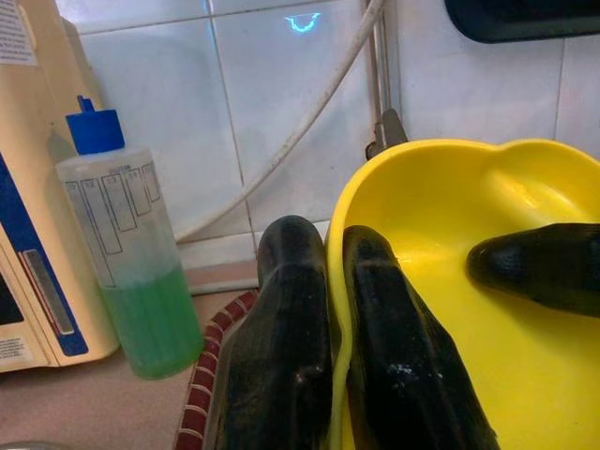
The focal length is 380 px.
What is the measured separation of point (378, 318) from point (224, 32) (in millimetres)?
397

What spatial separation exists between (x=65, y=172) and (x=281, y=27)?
10.33 inches

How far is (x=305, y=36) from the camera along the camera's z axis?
39.3 centimetres

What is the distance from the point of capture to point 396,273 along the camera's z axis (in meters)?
0.074

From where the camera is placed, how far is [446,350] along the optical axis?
63 millimetres

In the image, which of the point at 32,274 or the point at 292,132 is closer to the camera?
the point at 32,274

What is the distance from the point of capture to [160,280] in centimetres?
26.9

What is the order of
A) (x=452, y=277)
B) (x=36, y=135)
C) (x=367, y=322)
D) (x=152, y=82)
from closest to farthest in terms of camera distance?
(x=367, y=322), (x=452, y=277), (x=36, y=135), (x=152, y=82)

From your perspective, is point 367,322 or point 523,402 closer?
point 367,322

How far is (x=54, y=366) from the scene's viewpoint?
0.284m

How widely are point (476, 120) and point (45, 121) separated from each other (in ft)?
1.370

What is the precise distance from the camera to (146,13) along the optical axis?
14.81 inches

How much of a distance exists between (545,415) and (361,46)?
29.2 cm

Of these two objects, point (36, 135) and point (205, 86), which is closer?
point (36, 135)

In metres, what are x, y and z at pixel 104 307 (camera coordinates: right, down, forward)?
(-0.145, 0.061, 0.277)

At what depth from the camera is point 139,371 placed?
11.30 inches

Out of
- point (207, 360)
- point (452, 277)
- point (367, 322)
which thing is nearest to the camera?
point (367, 322)

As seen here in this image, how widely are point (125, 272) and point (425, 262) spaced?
7.81 inches

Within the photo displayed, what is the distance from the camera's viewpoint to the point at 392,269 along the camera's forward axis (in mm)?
75

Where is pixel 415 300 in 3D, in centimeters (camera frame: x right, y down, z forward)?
(2.1, 1.4, 6.9)

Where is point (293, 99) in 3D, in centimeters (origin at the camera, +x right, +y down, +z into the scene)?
(-0.9, -13.4, 40.8)

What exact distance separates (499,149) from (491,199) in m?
0.021

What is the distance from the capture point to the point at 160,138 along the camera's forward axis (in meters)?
0.409
